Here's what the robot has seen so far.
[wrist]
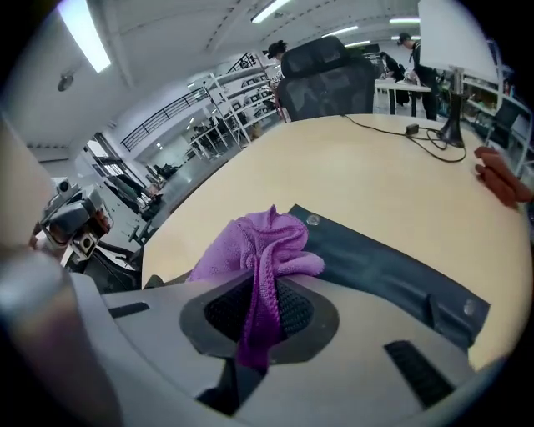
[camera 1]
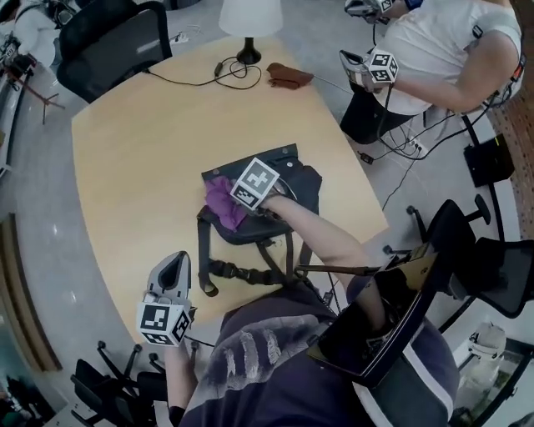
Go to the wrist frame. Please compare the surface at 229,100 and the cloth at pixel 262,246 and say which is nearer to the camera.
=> Pretty sure it's the cloth at pixel 262,246.
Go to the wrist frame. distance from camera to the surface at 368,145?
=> Estimated at 9.6 in.
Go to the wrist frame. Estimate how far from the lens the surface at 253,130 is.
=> The depth is 113.1 in.
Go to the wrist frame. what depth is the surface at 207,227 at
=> It's about 11.7 in away.
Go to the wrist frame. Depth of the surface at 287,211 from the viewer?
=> Estimated at 8.7 in.
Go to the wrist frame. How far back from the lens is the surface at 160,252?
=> It's 12.9 in away.
